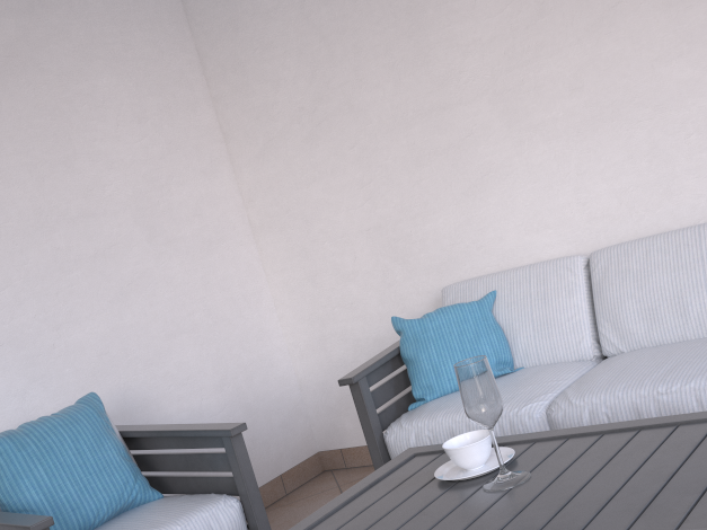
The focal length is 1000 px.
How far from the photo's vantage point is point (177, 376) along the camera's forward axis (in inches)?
171

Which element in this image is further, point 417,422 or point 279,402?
point 279,402

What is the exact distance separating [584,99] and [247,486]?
6.09 ft

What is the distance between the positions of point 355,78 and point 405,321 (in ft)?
3.81

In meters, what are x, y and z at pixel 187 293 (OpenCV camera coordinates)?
(-0.73, 0.13, 4.48)

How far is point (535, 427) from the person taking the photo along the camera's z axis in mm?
3222

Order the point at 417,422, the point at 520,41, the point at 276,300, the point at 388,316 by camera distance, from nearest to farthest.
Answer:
the point at 417,422, the point at 520,41, the point at 388,316, the point at 276,300

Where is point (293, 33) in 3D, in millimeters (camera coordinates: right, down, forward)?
(-269, -1042, 4458)

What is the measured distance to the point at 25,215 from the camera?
393 cm

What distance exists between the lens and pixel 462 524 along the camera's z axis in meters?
2.08

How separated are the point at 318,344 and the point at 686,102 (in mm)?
2086

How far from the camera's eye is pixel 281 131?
4623 millimetres

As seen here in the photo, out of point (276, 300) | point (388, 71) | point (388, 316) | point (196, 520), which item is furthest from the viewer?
point (276, 300)

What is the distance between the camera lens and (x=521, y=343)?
3.75 m

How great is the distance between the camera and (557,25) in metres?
3.72

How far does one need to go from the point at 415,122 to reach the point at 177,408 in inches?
62.1

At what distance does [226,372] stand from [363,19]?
168 cm

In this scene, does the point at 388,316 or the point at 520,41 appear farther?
the point at 388,316

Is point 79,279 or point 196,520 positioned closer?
point 196,520

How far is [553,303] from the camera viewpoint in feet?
12.1

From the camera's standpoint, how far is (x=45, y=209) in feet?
13.1

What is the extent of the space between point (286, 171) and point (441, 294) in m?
0.96

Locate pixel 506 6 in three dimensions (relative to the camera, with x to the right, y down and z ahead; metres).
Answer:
(0.60, -1.01, 3.82)
